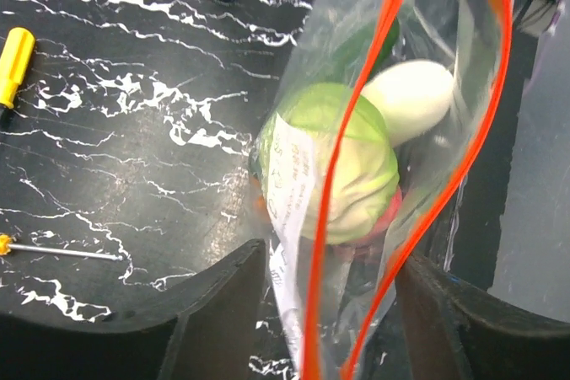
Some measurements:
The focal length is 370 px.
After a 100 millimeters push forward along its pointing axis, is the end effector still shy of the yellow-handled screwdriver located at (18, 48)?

Yes

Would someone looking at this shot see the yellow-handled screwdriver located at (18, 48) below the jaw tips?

No

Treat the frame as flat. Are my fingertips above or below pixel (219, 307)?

Above

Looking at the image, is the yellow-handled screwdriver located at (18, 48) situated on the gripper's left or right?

left

